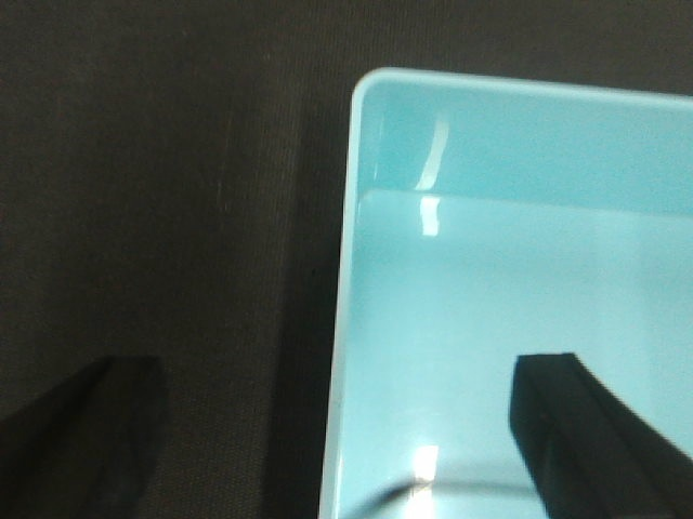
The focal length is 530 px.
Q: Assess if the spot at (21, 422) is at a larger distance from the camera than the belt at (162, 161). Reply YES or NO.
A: NO
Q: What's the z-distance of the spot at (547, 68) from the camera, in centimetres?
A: The spot at (547, 68) sits about 32.1 centimetres away.
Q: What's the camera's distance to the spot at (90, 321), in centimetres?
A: Approximately 26.7 centimetres.
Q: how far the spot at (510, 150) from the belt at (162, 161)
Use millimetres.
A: About 180 millimetres apart.
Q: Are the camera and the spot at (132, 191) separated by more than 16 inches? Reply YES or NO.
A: NO
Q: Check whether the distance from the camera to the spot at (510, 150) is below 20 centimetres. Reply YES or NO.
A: NO
